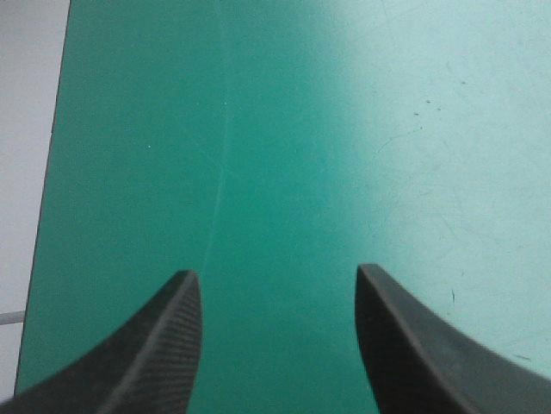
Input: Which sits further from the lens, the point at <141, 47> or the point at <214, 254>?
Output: I think the point at <141, 47>.
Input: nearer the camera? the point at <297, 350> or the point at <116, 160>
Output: The point at <297, 350> is closest.
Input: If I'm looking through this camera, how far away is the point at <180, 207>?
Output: Depth: 14.4 inches.
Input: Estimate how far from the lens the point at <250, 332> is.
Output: It's 12.3 inches away.
